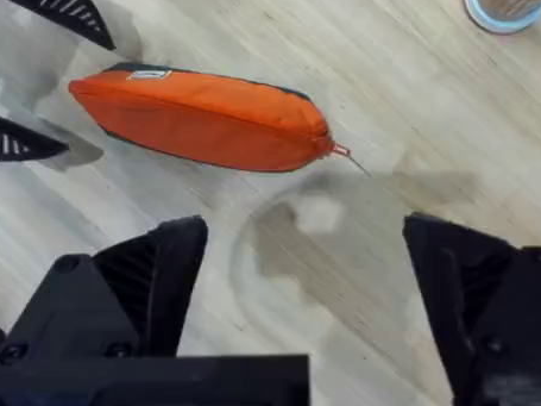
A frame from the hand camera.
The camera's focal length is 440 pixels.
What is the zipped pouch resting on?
A light wood-grain surface
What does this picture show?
A zipped fabric pouch lies on a light wood-grain surface, with black gripper parts at the edges and part of a round object in the top right corner.
Compute the depth of the bag at (203, 112) in camera coordinates. Measure in cm. Round it.
37
Is the point at (41, 12) more distant from the camera than 20 cm? Return a boolean.
true
Let me know the depth of the point at (7, 258). Measure in cm. Round it.
48
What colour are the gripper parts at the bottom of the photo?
Black
